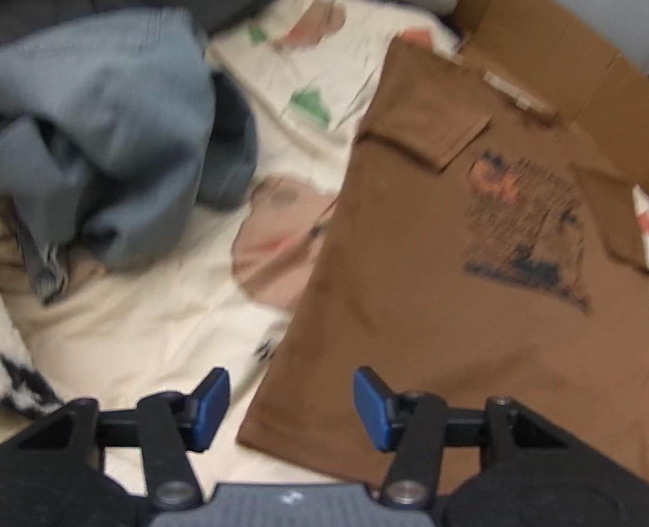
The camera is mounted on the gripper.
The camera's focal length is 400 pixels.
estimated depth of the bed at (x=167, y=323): 310mm
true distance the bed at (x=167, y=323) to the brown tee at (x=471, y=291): 303mm
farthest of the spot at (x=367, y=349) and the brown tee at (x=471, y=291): The brown tee at (x=471, y=291)
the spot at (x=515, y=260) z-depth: 434mm
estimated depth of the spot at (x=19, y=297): 266mm
